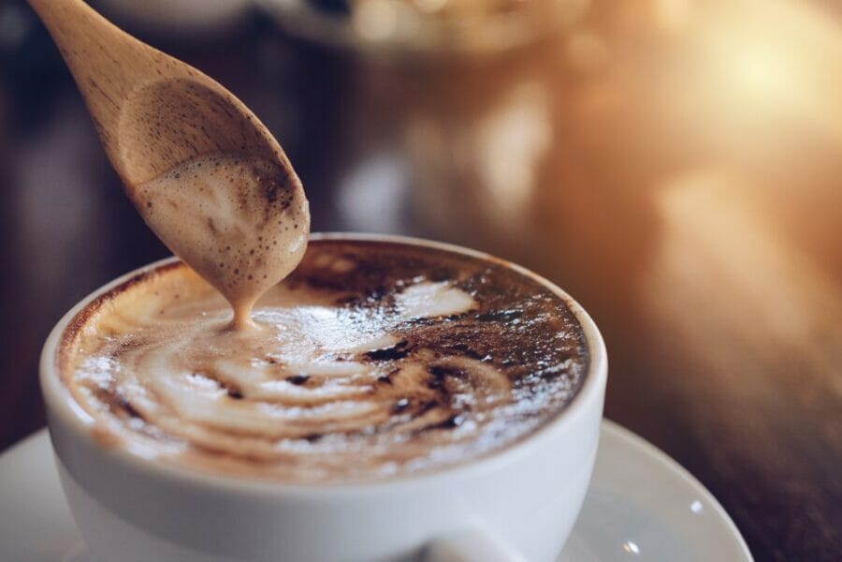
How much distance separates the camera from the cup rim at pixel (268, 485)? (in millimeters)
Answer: 202 mm
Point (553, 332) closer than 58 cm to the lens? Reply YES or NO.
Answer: YES
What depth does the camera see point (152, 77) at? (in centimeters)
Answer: 25.0 cm
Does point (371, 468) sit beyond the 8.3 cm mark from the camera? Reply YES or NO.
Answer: YES
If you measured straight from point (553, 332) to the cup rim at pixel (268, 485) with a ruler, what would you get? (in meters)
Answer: 0.076 m
